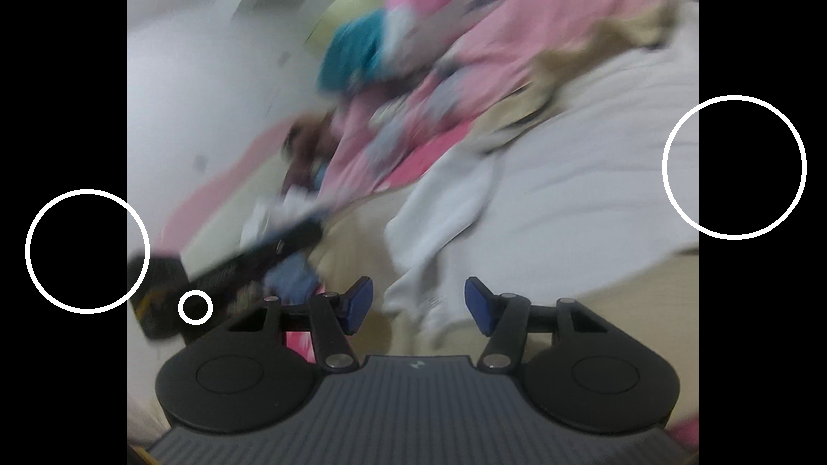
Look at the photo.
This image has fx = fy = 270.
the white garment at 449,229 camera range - 28.4 centimetres
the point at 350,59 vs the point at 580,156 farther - the point at 350,59
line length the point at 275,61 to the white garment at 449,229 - 222.2 centimetres
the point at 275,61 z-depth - 163.4 centimetres
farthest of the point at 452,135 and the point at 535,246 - the point at 452,135
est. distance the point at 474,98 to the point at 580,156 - 36.3 centimetres
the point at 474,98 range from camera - 51.9 centimetres
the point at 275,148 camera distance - 139.7 centimetres
